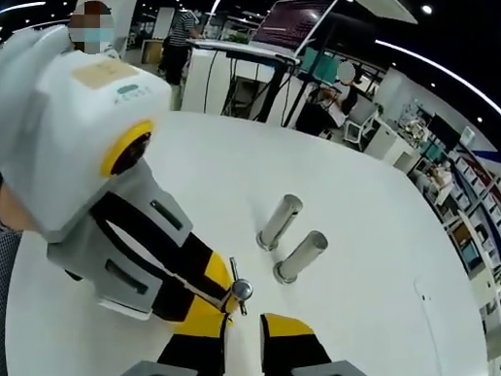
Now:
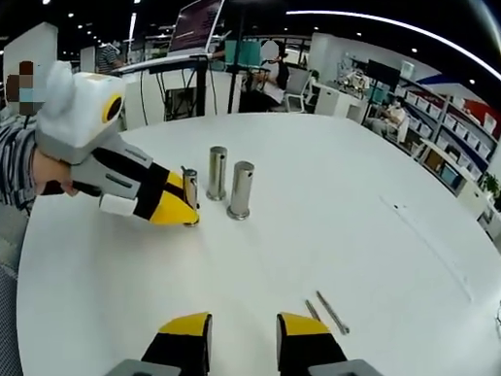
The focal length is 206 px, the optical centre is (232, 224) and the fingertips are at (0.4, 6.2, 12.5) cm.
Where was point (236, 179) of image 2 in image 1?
[304, 250]
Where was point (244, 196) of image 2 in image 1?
[301, 266]
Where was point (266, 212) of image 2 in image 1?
[312, 280]
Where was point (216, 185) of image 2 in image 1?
[273, 233]
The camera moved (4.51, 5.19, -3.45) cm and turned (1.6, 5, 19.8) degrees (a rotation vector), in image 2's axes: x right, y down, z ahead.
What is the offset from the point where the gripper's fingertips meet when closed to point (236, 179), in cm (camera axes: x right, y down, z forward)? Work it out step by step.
Match in image 1: (304, 250)
Lens distortion: small
Without the rotation = (304, 250) rotated by (-1.6, -5, -19.8) degrees = (290, 233)
Shift in x = 290 - 236 = 54 px
Pixels from centre = 290 - 232 = 58 px
Depth = (focal length × move right - pixels from centre × move ahead) / shift = (206 × 4.51 - 58 × (-3.45)) / 54 = (929.06 - (-200.1)) / 54 = 1129.16 / 54 = 20.9 cm
Right of the camera = (x - centre x) × depth / focal length = (236 - 232) × 20.9 / 206 = 0.4 cm
Down from the camera = (y - centre y) × depth / focal length = (179 - 224) × 20.9 / 206 = -4.6 cm
Offset = (right, down, depth) - fingertips = (0.4, -4.6, 20.9) - (0.4, 6.2, 12.5) = (0.0, -10.8, 8.4) cm
Is that point where the fingertips would close? no
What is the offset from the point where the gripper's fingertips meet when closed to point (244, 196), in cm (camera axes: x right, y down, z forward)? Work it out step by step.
Match in image 1: (301, 266)
Lens distortion: small
Without the rotation = (301, 266) rotated by (-1.6, -5, -19.8) degrees = (293, 248)
Shift in y = 248 - 196 = 52 px
Pixels from centre = 248 - 224 = 24 px
Depth = (focal length × move down - pixels from centre × move ahead) / shift = (206 × 5.19 - 24 × (-3.45)) / 52 = (1069.14 - (-82.8)) / 52 = 1151.94 / 52 = 22.2 cm
Right of the camera = (x - centre x) × depth / focal length = (244 - 232) × 22.2 / 206 = 1.3 cm
Down from the camera = (y - centre y) × depth / focal length = (196 - 224) × 22.2 / 206 = -3.0 cm
Offset = (right, down, depth) - fingertips = (1.3, -3.0, 22.2) - (0.4, 6.2, 12.5) = (0.9, -9.2, 9.7) cm
Is that point where the fingertips would close? no
